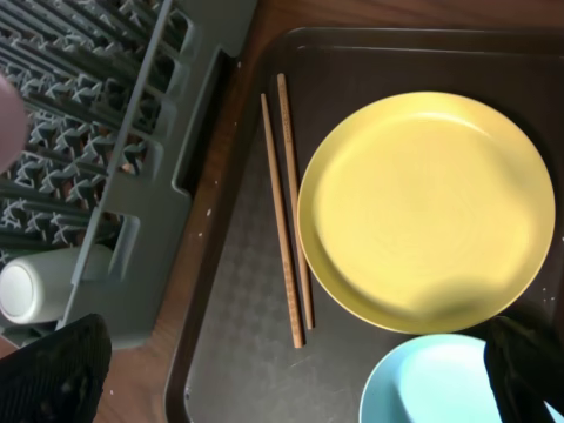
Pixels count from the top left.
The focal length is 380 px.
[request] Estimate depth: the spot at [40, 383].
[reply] That's 2.9 inches.
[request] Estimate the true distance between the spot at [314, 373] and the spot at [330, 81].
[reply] Just about 10.3 inches.
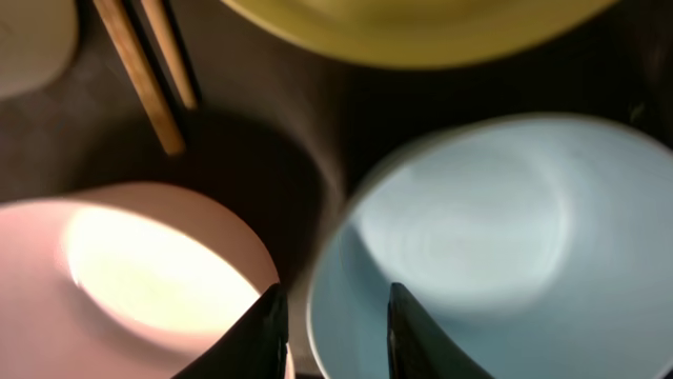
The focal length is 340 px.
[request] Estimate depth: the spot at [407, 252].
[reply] That's 5.7 inches.
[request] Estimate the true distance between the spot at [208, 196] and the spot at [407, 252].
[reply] Just about 3.4 inches.
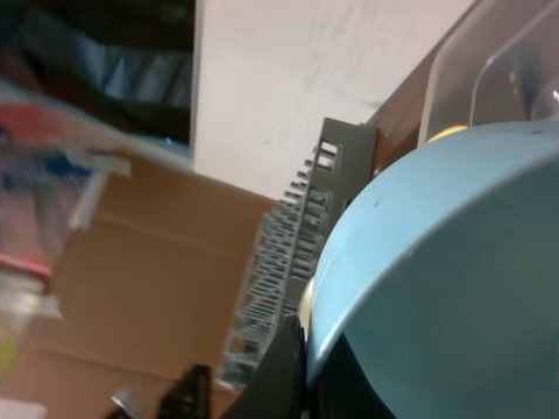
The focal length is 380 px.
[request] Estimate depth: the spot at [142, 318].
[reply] That's 43.4 inches.
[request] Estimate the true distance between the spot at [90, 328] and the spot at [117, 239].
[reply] Just about 10.1 inches.
